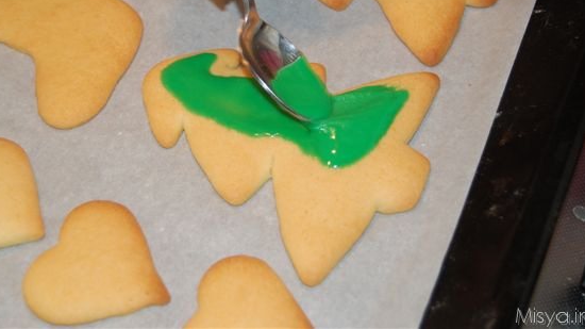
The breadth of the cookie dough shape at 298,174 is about 7.4 centimetres.
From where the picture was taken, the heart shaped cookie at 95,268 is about 43.1 centimetres away.
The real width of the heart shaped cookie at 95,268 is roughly 4.8 centimetres.
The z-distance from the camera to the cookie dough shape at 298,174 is 44.5 centimetres.
